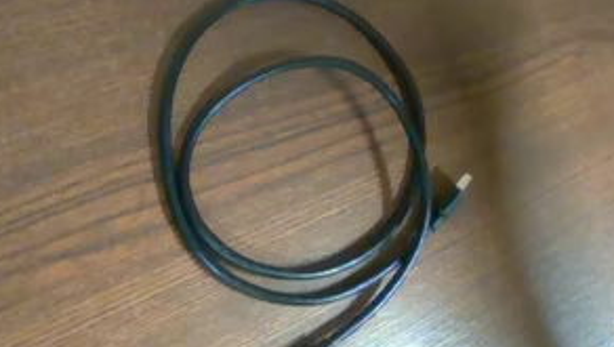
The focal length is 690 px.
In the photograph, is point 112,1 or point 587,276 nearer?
point 112,1

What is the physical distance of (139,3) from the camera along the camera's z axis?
13.23 inches

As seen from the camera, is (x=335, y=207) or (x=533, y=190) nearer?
(x=335, y=207)

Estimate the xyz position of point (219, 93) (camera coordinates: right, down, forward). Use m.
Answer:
(-0.043, -0.040, 0.342)

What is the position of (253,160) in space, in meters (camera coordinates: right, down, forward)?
(-0.027, -0.006, 0.343)

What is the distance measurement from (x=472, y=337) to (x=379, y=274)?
0.225 ft

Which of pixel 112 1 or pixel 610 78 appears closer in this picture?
pixel 112 1

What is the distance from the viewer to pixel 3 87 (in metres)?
0.298

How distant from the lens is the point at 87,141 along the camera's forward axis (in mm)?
309

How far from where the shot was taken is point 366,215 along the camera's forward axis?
1.194 ft

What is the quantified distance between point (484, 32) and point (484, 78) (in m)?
0.033

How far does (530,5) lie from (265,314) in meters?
0.289

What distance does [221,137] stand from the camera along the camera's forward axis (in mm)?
338

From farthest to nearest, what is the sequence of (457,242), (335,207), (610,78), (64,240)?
(610,78)
(457,242)
(335,207)
(64,240)

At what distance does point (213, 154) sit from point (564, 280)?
0.764 ft

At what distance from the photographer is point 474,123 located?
1.361 ft

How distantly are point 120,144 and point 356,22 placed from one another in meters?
0.154

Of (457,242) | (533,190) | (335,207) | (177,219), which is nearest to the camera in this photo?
(177,219)

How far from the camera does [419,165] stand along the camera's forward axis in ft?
1.242

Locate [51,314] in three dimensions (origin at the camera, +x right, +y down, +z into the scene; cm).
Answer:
(-10.5, 5.8, 28.5)

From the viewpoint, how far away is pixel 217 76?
13.58 inches

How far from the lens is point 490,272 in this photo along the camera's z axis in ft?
1.288

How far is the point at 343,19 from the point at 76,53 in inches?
5.93
